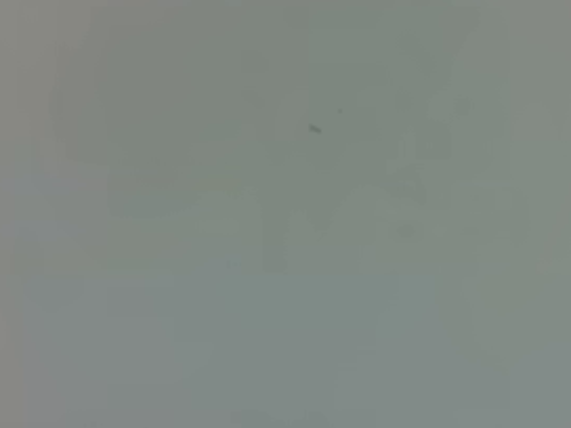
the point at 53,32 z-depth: 497 millimeters
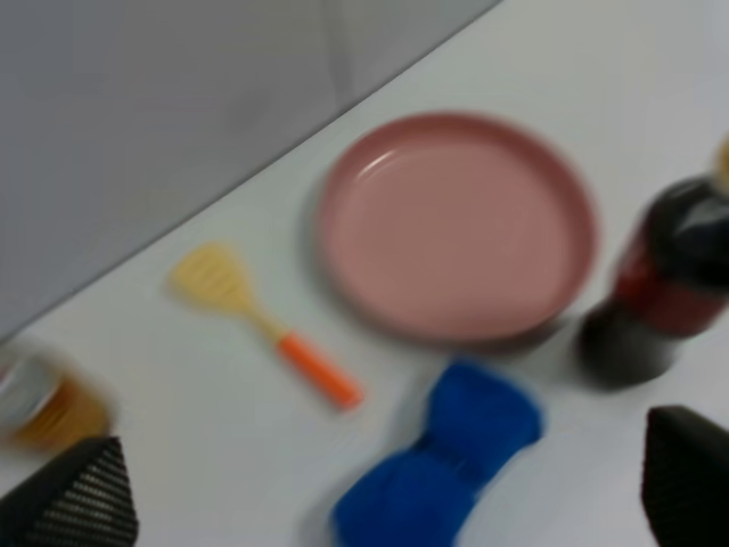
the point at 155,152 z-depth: 524 millimeters
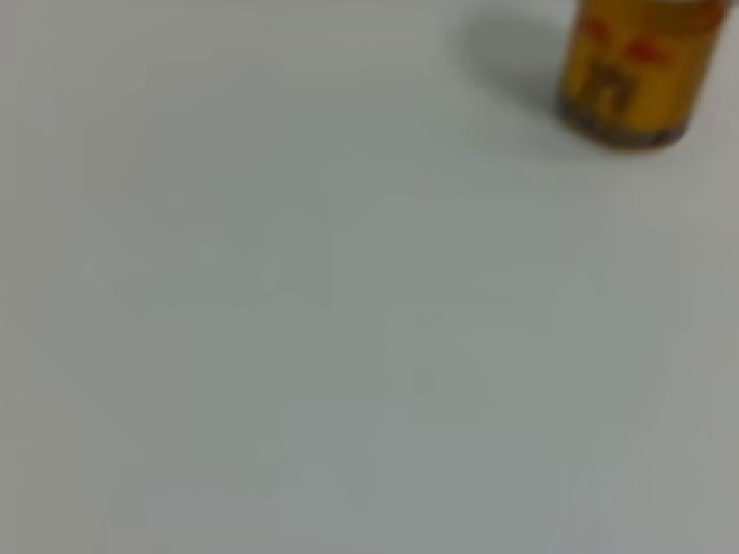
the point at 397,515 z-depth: 406 millimeters
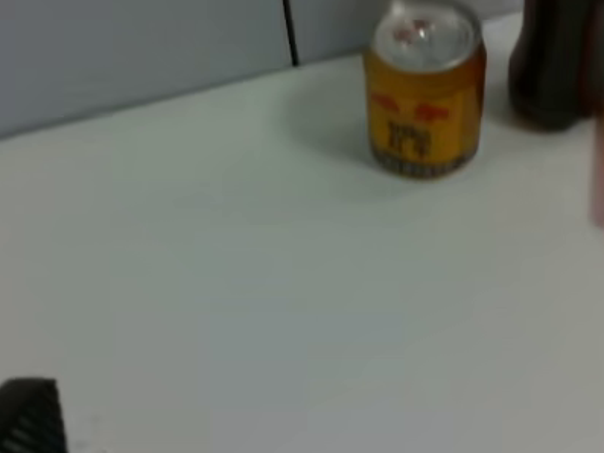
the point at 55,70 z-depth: 502 millimeters
